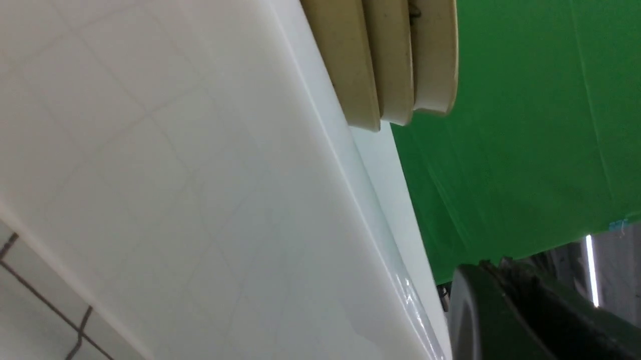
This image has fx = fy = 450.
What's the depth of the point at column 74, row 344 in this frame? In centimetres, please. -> I'd say 19.6 centimetres.
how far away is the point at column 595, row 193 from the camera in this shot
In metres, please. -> Maybe 0.776 metres.
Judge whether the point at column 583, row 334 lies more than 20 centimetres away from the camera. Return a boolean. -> False
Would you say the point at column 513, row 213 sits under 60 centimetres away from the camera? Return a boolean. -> False
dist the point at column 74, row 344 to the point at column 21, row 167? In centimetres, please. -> Somewhere around 8.2 centimetres.
